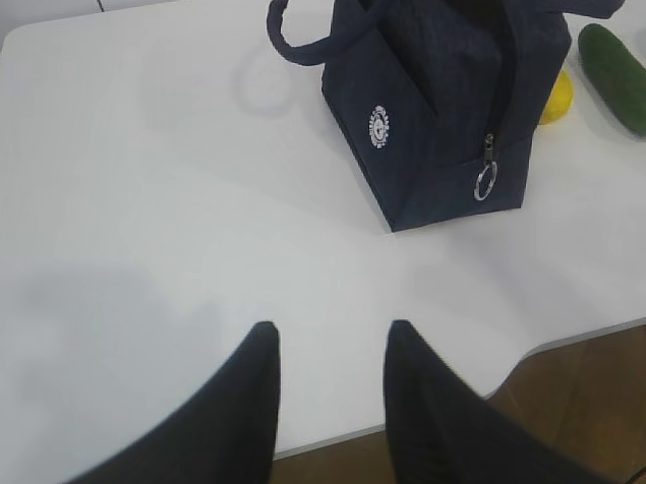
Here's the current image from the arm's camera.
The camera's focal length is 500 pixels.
<question>What distance separates the point at column 208, row 256 from the point at column 448, row 35 in centimeters?</question>
<answer>26.3 cm</answer>
<question>How far into the scene is the point at column 8, row 365, counting from the camera in centimeters?</question>
<answer>39.2 cm</answer>
<question>What depth does the camera see the point at column 208, row 256 at in centimeters?</question>
<answer>44.2 cm</answer>
<question>Report the point-to-point distance between the point at column 315, row 370 and the point at column 8, row 365. (Unit: centimeters)</question>
<answer>23.7 cm</answer>
<question>Where along the depth axis is the point at column 248, row 126, counting from the camera in centimeters?</question>
<answer>53.7 cm</answer>
<question>For the point at column 542, row 174 and the point at column 315, row 370, how much farther from the camera is the first in centimeters?</question>
<answer>10.9 cm</answer>
<question>Need to know if the point at column 270, row 401 is further from the camera than the point at column 448, row 35.</question>
<answer>No</answer>
